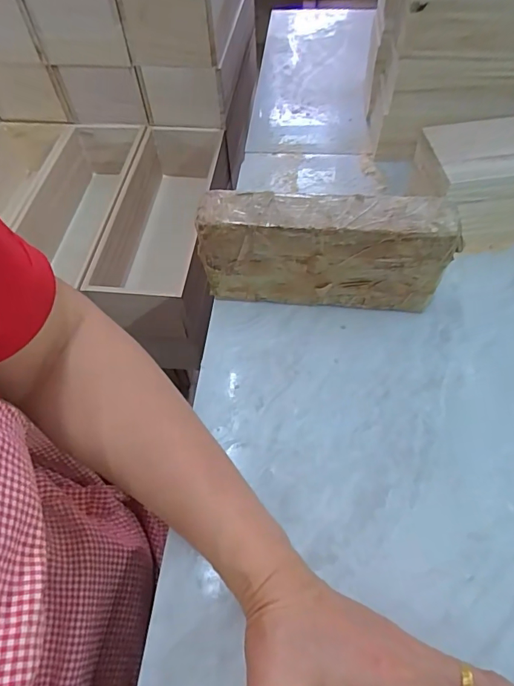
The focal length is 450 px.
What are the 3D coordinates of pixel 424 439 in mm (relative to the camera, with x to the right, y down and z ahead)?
(134, 77, 358)

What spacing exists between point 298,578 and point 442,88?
491mm

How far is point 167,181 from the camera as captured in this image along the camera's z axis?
2.627 feet

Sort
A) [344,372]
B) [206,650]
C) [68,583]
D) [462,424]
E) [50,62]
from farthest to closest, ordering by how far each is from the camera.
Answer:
[50,62] > [344,372] > [462,424] > [68,583] > [206,650]

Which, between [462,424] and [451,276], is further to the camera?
[451,276]

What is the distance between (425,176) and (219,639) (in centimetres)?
43.4

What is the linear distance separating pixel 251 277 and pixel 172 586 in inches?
10.05

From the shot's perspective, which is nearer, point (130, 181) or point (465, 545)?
point (465, 545)

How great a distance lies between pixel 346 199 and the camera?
0.364 metres

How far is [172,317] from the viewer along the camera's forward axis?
0.590 metres

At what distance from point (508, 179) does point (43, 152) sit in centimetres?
72.0

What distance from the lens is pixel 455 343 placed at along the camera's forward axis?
405mm

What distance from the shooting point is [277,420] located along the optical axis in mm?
375

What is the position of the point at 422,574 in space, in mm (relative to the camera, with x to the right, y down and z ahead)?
(113, 158, 307)

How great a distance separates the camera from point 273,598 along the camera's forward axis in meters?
0.248

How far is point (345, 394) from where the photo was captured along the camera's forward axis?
38.6 cm

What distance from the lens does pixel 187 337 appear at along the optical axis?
607mm

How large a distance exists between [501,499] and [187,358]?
1.349ft

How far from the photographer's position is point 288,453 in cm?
35.8

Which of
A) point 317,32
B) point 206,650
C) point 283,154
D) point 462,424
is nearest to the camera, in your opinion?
point 206,650

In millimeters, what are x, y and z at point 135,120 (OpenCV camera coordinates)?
(-193, -355, 713)

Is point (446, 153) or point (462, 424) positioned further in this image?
point (446, 153)

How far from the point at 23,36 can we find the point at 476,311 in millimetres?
690
